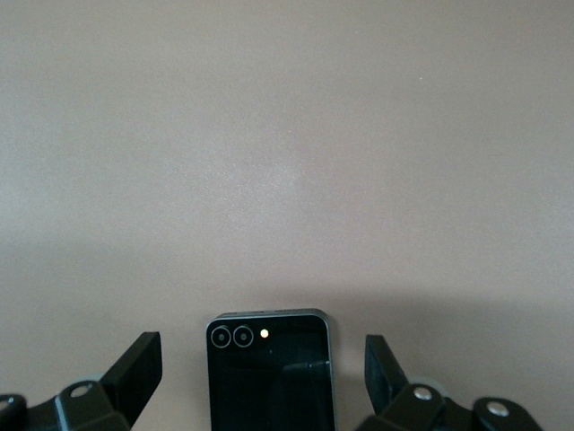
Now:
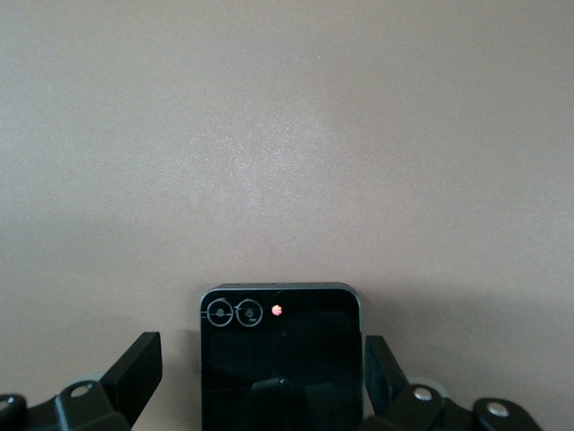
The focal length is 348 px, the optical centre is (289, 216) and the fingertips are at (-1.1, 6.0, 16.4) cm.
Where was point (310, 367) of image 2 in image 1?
[295, 375]
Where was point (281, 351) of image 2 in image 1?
[271, 363]
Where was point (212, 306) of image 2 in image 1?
[214, 332]
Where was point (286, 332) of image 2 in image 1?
[272, 350]
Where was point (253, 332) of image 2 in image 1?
[246, 351]
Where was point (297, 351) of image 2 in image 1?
[284, 363]
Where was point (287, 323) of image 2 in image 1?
[273, 343]
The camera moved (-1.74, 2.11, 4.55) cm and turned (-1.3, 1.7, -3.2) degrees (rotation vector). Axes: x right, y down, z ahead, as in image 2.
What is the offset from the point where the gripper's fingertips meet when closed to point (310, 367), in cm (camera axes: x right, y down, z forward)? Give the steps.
In image 1: (295, 375)
Lens distortion: small
With the camera's turn undone = (295, 375) rotated by (1.3, -1.7, 3.2) degrees = (276, 365)
Shift in x = 276 - 310 = -34 px
Pixels from centre = 276 - 289 = -13 px
Depth = (focal length * move right - pixels from centre * move ahead) / shift = (348 * (-1.74) - (-13) * 4.55) / (-34) = (-605.52 - (-59.15)) / (-34) = -546.37 / (-34) = 16.1 cm
Right of the camera = (x - centre x) * depth / focal length = (310 - 289) * 16.1 / 348 = 1.0 cm
Down from the camera = (y - centre y) * depth / focal length = (367 - 216) * 16.1 / 348 = 7.0 cm
From the fingertips = (right, down, depth) - fingertips = (1.0, 7.0, 16.1) - (-1.1, 6.0, 16.4) = (2.1, 1.0, -0.3) cm
Between the fingers? maybe
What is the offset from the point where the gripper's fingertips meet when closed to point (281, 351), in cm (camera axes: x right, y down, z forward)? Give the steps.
In image 1: (271, 363)
Lens distortion: small
With the camera's turn undone = (271, 363) rotated by (1.3, -1.7, 3.2) degrees = (253, 353)
Shift in x = 253 - 281 = -28 px
Pixels from centre = 253 - 289 = -36 px
Depth = (focal length * move right - pixels from centre * move ahead) / shift = (348 * (-1.74) - (-36) * 4.55) / (-28) = (-605.52 - (-163.8)) / (-28) = -441.72 / (-28) = 15.8 cm
Right of the camera = (x - centre x) * depth / focal length = (281 - 289) * 15.8 / 348 = -0.4 cm
Down from the camera = (y - centre y) * depth / focal length = (351 - 216) * 15.8 / 348 = 6.1 cm
From the fingertips = (right, down, depth) - fingertips = (-0.4, 6.1, 15.8) - (-1.1, 6.0, 16.4) = (0.7, 0.1, -0.6) cm
Between the fingers? yes
